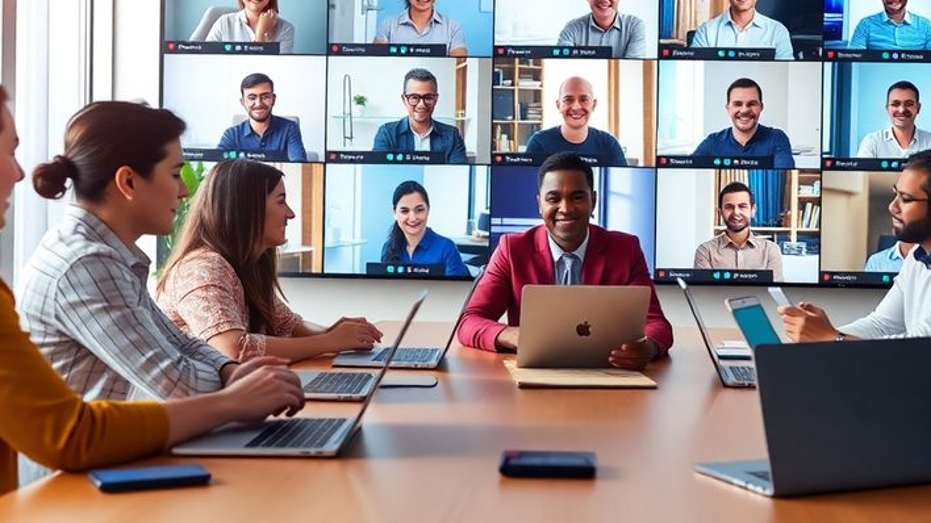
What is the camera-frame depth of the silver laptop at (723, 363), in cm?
295.7
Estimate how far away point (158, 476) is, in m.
1.756
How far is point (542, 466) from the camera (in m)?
1.877
